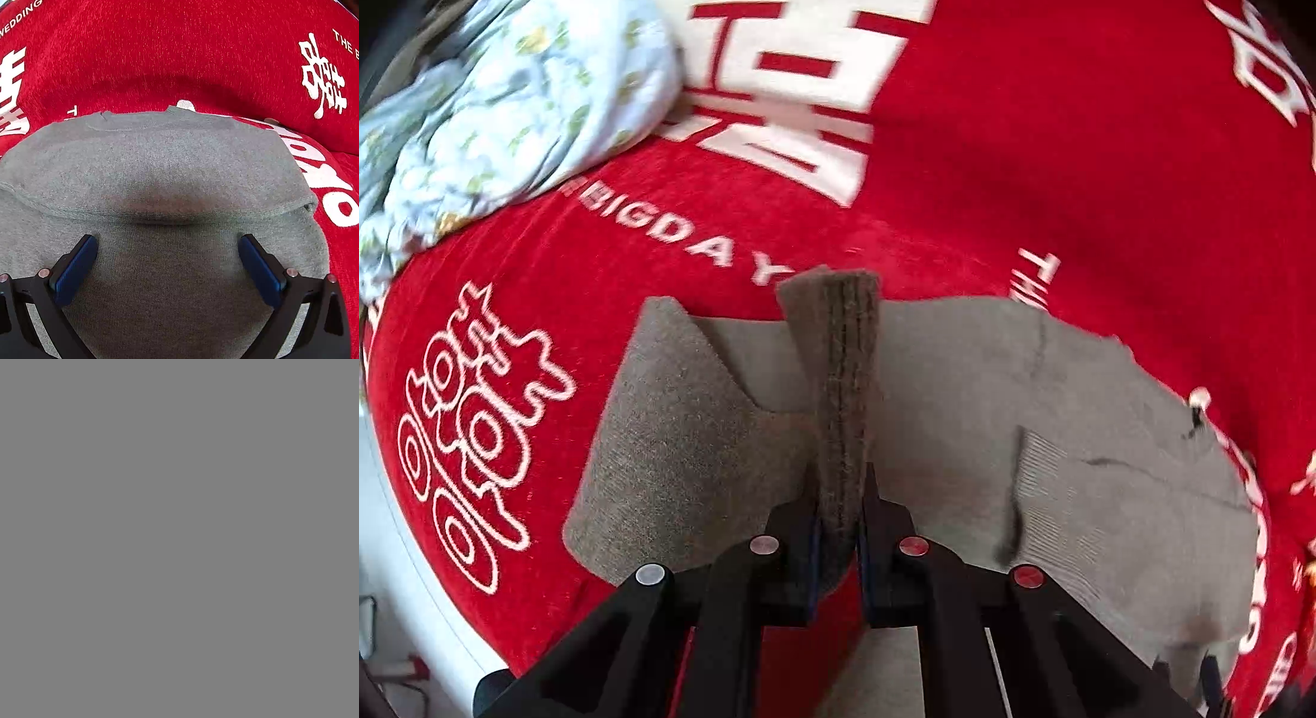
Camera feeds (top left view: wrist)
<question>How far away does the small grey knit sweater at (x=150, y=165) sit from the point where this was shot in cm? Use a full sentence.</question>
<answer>In camera coordinates, the small grey knit sweater at (x=150, y=165) has a depth of 16.1 centimeters.</answer>
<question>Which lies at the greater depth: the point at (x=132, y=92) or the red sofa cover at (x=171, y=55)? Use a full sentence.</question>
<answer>From the camera's viewpoint, the farther of the point at (x=132, y=92) and the red sofa cover at (x=171, y=55) is the point at (x=132, y=92).</answer>
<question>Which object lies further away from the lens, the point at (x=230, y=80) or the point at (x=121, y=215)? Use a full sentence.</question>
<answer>Of the point at (x=230, y=80) and the point at (x=121, y=215), the one sitting further away is the point at (x=230, y=80).</answer>
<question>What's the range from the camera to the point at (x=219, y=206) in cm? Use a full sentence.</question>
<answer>From where the picture was taken, the point at (x=219, y=206) is about 12.8 centimeters away.</answer>
